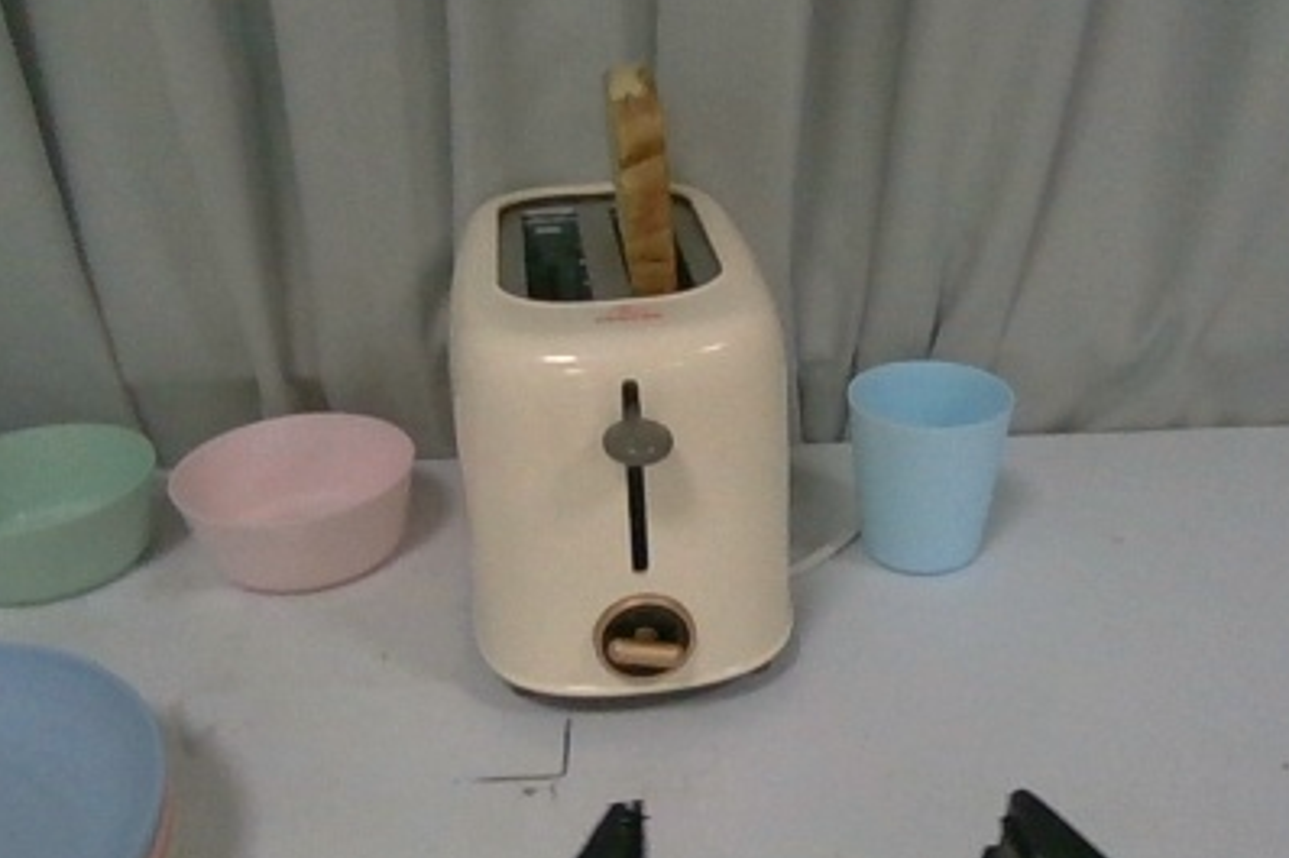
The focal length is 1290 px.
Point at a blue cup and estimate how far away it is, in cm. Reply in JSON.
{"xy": [934, 464], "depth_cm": 57.6}
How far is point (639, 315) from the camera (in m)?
0.471
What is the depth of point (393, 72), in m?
0.586
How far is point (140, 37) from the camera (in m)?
0.587
